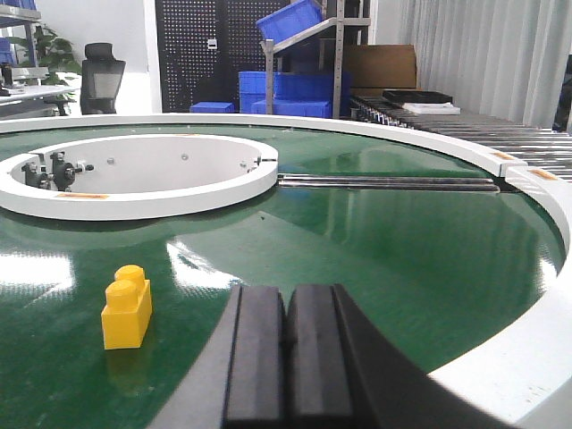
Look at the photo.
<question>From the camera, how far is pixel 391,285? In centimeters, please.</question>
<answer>Looks like 50.8 centimeters.</answer>
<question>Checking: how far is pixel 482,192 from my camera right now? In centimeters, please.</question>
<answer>87.2 centimeters, roughly.</answer>
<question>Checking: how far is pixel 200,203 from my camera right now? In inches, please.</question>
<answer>Looks like 28.6 inches.</answer>
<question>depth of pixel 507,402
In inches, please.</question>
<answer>About 11.2 inches from the camera.</answer>
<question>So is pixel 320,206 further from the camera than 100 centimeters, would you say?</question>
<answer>No.</answer>
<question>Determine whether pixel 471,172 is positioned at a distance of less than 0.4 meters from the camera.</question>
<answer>No.</answer>
